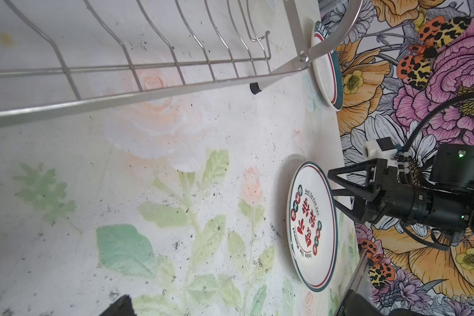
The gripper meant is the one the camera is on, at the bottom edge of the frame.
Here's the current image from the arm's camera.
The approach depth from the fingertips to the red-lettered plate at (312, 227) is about 26.0 cm.
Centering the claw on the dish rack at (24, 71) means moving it 12.5 cm left and 8.7 cm up.
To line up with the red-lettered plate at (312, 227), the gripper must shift right.
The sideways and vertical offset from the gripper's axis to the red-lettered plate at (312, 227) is 12.8 cm right and 15.5 cm down.
